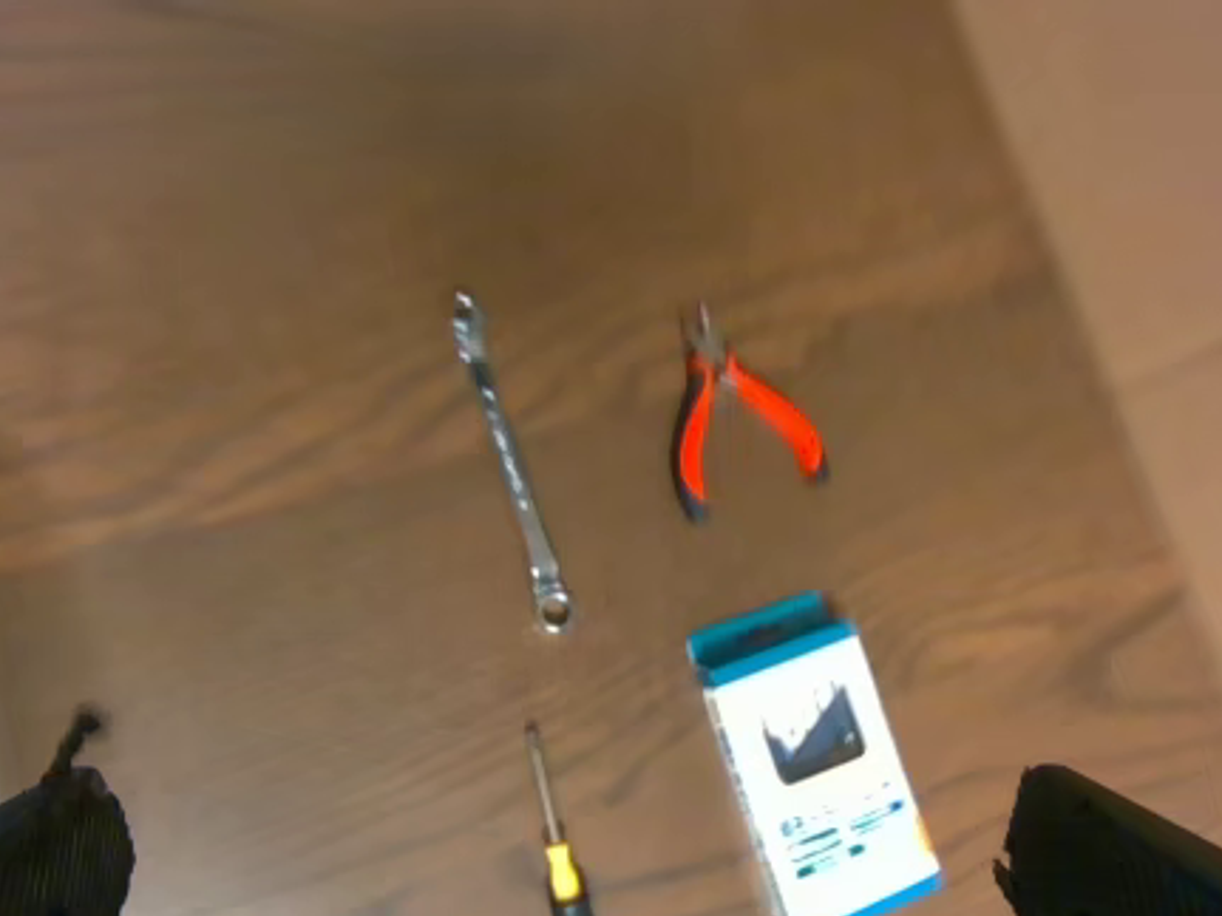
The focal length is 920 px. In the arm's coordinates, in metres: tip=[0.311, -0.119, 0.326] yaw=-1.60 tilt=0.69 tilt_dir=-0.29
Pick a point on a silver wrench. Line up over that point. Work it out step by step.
Silver wrench: at (551, 596)
Where the gripper would land: (404, 753)
Gap right in the picture ≈ 0.065 m
Gap up in the picture ≈ 0.072 m
Picture right, in the arm's axes = (cos(yaw), sin(yaw)) = (cos(-1.60), sin(-1.60)) = (-0.029, -1.000)
Picture up, in the arm's axes = (-sin(yaw), cos(yaw)) = (1.000, -0.029)
Move = gap right × picture right + gap up × picture up = 0.065 × (-0.029, -1.000) + 0.072 × (1.000, -0.029) = (0.070, -0.067) m
Target = tip + move = (0.311, -0.119) + (0.070, -0.067) = (0.381, -0.186) m
Length of the move = √(0.070² + (-0.067)²) = 0.097 m
Lined up already (within 0.02 m)? 0.097 ≥ 0.02, so no
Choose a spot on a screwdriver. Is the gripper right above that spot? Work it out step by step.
Screwdriver: at (562, 891)
Where the gripper would land: (404, 753)
Gap right in the picture ≈ 0.073 m
Gap up in the picture ≈ -0.060 m
Picture right, in the arm's axes = (cos(yaw), sin(yaw)) = (cos(-1.60), sin(-1.60)) = (-0.029, -1.000)
Picture up, in the arm's axes = (-sin(yaw), cos(yaw)) = (1.000, -0.029)
Move = gap right × picture right + gap up × picture up = 0.073 × (-0.029, -1.000) + (-0.060) × (1.000, -0.029) = (-0.062, -0.071) m
Target = tip + move = (0.311, -0.119) + (-0.062, -0.071) = (0.249, -0.190) m
Length of the move = √((-0.062)² + (-0.071)²) = 0.094 m
Lined up (within 0.02 m)? 0.094 ≥ 0.02, so no
